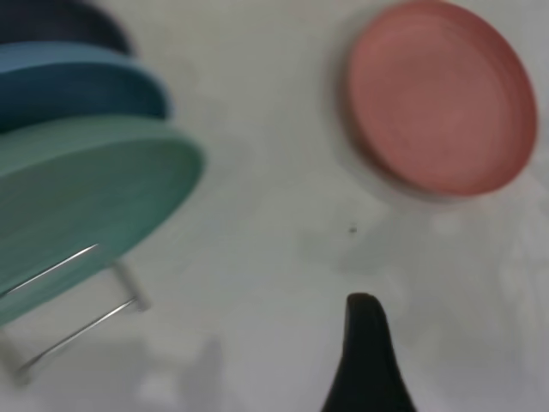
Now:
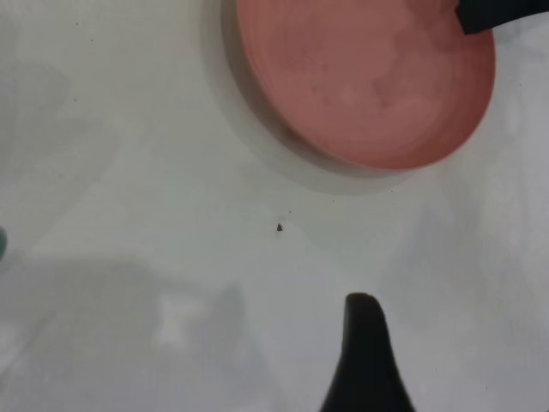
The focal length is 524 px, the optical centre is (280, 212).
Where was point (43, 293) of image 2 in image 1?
[190, 248]
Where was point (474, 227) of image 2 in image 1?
[514, 258]
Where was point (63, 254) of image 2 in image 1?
[205, 224]
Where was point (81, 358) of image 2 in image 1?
[209, 297]
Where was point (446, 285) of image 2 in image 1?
[487, 300]
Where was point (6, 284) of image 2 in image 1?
[168, 237]
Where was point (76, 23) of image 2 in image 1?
[232, 74]
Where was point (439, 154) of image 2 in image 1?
[486, 191]
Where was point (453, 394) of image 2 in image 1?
[488, 389]
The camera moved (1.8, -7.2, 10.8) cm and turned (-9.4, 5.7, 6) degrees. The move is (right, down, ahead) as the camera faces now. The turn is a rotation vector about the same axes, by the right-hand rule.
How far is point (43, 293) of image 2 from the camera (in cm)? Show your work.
In image 1: (190, 248)
Lens distortion: small
With the camera's turn undone = (190, 248) rotated by (9.4, -5.7, -6) degrees = (135, 174)
Parallax in y = 174 - 293 = -119 px
Pixels from centre = 174 - 212 = -38 px
Depth = (focal length · move down - pixels from centre · move ahead) / parallax = (524 · (-7.2) - (-38) · 10.8) / (-119) = (-3772.8 - (-410.4)) / (-119) = -3362.4 / (-119) = 28.3 cm
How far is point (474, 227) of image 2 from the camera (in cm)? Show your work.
In image 1: (514, 258)
Lens distortion: small
With the camera's turn undone = (514, 258) rotated by (9.4, -5.7, -6) degrees = (453, 151)
Parallax in y = 151 - 227 = -76 px
Pixels from centre = 151 - 212 = -61 px
Depth = (focal length · move down - pixels from centre · move ahead) / parallax = (524 · (-7.2) - (-61) · 10.8) / (-76) = (-3772.8 - (-658.8)) / (-76) = -3114 / (-76) = 41.0 cm
